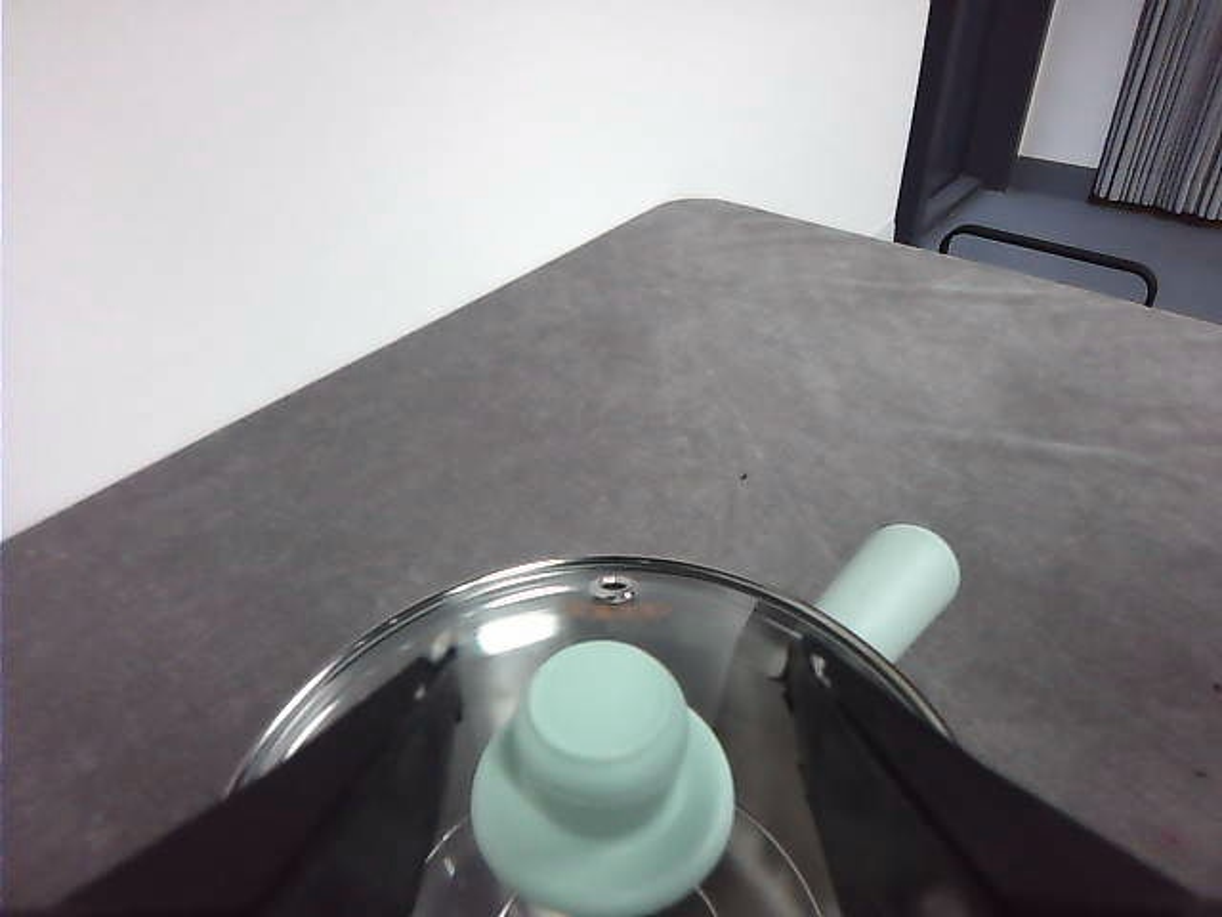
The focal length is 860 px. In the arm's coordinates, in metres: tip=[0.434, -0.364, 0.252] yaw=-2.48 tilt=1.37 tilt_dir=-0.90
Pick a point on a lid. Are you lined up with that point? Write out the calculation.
Lid: pixel (718, 631)
Going straight down, the gripper lands at: (649, 877)
Error right in the image ~ 0.020 m
Error up in the image ~ 0.084 m
Image right, in the arm's axes = (cos(yaw), sin(yaw)) = (cos(-2.48), sin(-2.48)) = (-0.789, -0.614)
Image up, in the arm's axes = (-sin(yaw), cos(yaw)) = (0.614, -0.789)
Move = error right * image right + error up * image up = 0.020 * (-0.789, -0.614) + 0.084 * (0.614, -0.789) = (0.036, -0.079) m
New position = tip + move = (0.434, -0.364) + (0.036, -0.079) = (0.470, -0.443) m
Distance to move = sqrt(0.036**2 + (-0.079)**2) = 0.087 m
Lined up (within 0.02 m)? 0.087 >= 0.02, so no
